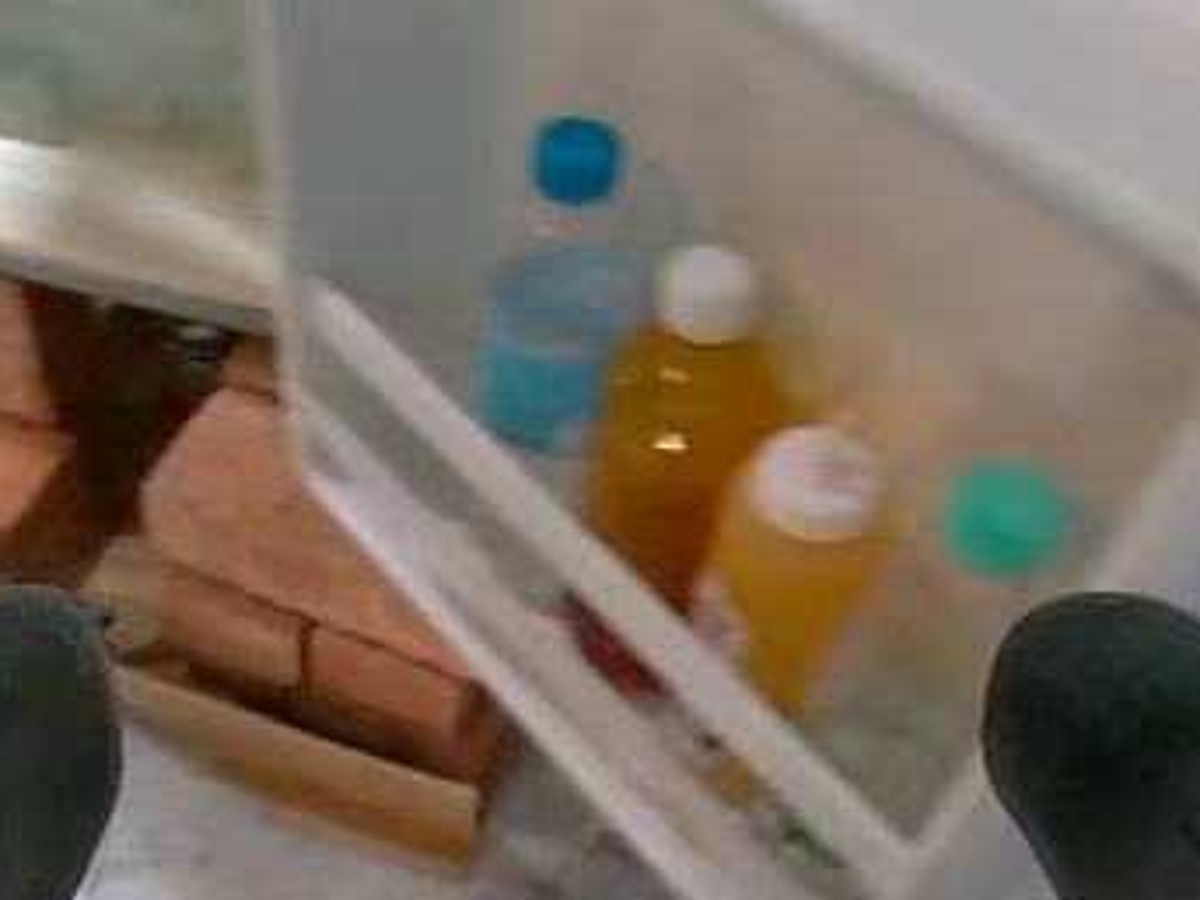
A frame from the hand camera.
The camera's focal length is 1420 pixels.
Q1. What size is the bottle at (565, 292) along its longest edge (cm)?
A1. 12.2

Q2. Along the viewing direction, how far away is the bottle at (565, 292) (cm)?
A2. 49.8

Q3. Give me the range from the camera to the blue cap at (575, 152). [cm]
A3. 46.2

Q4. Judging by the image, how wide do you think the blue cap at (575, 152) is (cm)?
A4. 2.9

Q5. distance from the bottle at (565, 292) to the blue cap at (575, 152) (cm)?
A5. 5.3

